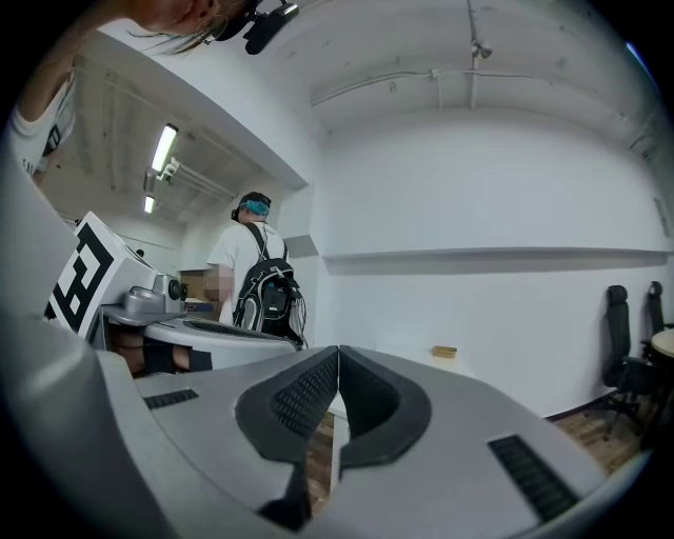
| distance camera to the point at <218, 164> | 7.5 feet |
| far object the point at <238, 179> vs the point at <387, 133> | The point at <238, 179> |
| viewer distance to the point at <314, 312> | 4.2 feet |
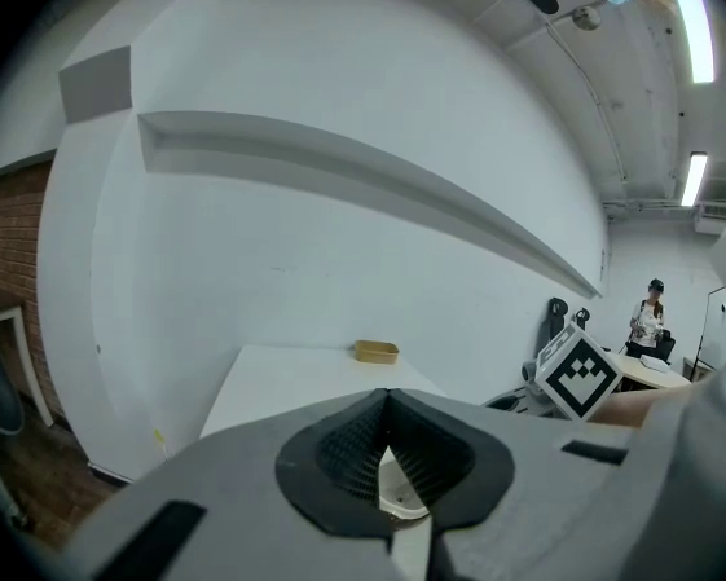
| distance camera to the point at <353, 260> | 2.5 feet |
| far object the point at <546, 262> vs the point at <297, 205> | The point at <546, 262> |
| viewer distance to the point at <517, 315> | 3.8 feet |
